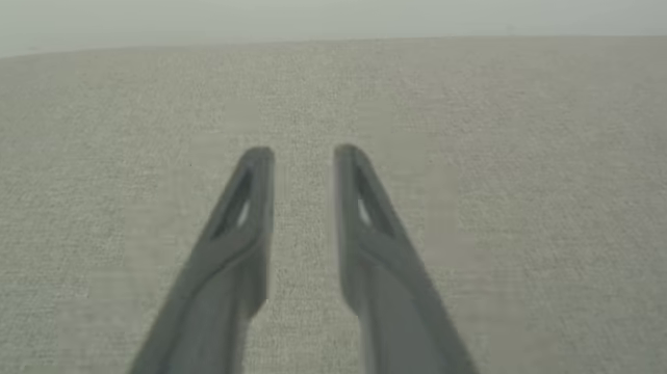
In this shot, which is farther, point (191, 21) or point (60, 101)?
point (191, 21)

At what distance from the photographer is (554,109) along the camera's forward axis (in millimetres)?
358

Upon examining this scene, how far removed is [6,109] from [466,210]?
1.147ft

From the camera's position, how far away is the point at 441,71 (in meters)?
0.41

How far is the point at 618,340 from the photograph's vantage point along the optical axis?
0.737ft

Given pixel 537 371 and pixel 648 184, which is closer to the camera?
pixel 537 371

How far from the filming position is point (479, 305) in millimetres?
237

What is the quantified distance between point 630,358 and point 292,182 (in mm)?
182

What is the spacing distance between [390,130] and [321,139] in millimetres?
47

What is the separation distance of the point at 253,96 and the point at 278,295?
0.620ft

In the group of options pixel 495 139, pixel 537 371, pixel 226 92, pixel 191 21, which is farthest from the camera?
pixel 191 21

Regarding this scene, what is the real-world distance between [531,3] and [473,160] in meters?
0.43

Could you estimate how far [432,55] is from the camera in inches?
17.59

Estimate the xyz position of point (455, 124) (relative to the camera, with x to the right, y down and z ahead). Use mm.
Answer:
(83, -43, 344)

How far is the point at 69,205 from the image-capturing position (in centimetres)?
28.8

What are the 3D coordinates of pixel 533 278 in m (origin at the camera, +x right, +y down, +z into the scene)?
(0.094, 0.043, 0.247)

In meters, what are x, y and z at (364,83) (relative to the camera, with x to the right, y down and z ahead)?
(0.026, -0.083, 0.399)

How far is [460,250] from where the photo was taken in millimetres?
259

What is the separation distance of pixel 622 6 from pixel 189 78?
0.57 metres

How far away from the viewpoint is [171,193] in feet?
0.96

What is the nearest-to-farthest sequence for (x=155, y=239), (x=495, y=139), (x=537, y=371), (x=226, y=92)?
(x=537, y=371) < (x=155, y=239) < (x=495, y=139) < (x=226, y=92)

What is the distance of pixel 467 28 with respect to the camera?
0.65m

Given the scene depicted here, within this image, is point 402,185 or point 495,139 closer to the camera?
point 402,185
